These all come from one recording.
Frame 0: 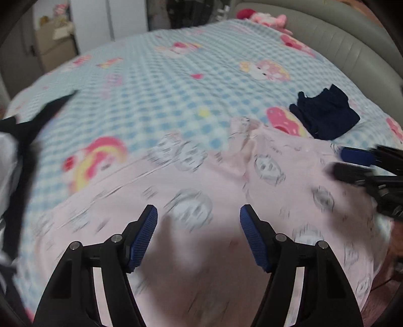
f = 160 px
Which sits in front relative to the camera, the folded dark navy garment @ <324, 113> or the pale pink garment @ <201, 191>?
That would be the pale pink garment.
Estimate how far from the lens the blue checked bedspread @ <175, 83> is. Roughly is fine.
Looks like 310 millimetres.
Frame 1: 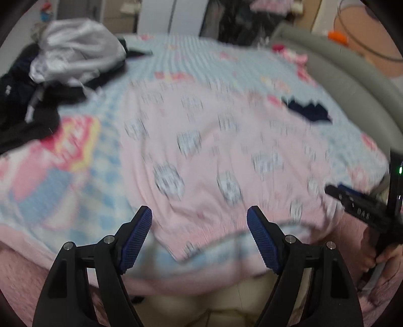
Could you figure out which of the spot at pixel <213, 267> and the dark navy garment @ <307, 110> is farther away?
Looks like the dark navy garment @ <307, 110>.
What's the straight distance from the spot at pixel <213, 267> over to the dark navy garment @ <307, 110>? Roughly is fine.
approx 595 millimetres
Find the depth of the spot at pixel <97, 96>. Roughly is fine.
It's roughly 239 millimetres from the lens.
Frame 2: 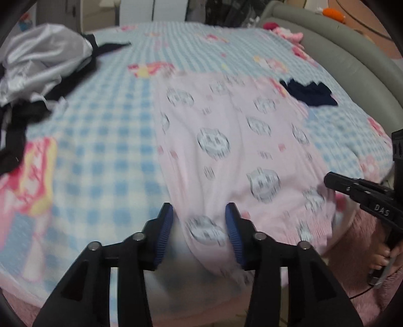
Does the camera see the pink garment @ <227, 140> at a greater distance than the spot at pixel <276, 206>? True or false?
True
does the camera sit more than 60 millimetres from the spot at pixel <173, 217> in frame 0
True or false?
True
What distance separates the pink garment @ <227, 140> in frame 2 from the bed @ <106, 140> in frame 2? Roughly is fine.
Close to 149 millimetres.
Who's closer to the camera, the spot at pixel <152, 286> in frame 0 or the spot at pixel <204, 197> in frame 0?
The spot at pixel <152, 286> in frame 0 is nearer the lens.
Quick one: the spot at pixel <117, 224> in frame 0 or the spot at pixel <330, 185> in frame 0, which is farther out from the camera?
Farther: the spot at pixel <330, 185> in frame 0
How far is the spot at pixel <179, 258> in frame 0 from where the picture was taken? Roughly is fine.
The camera is 122 millimetres from the spot at pixel <179, 258> in frame 0.
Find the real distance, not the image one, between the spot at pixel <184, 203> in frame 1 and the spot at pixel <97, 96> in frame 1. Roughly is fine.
Close to 268 millimetres.
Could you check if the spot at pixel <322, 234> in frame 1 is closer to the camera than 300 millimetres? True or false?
True
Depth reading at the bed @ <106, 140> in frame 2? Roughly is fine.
The bed @ <106, 140> in frame 2 sits about 162 millimetres away.
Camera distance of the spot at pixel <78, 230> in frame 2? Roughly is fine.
Depth: 104 millimetres.
